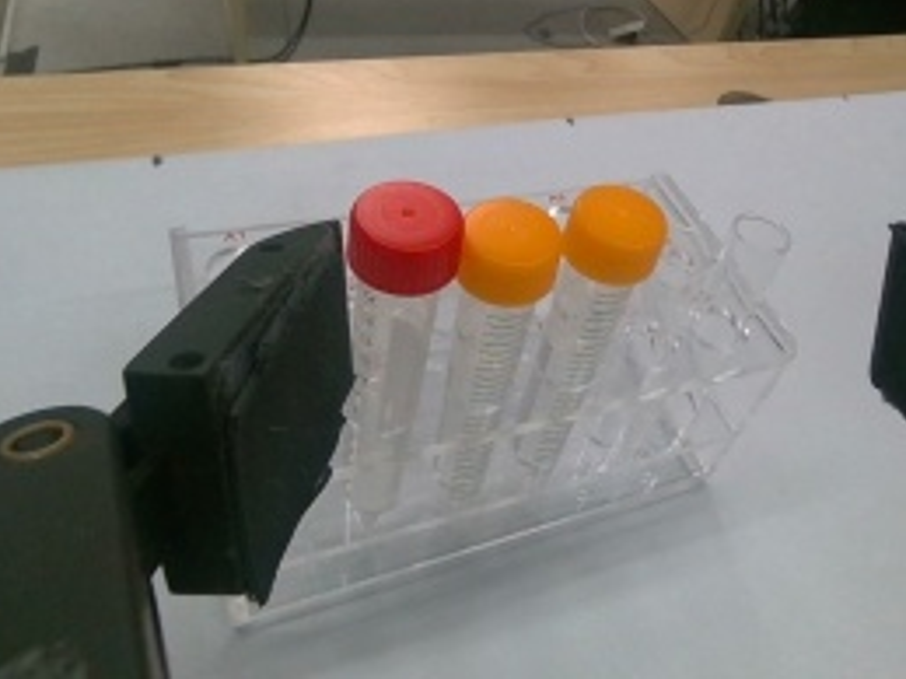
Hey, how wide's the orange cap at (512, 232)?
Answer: 1.8 centimeters
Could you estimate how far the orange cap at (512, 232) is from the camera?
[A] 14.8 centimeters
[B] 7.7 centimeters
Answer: A
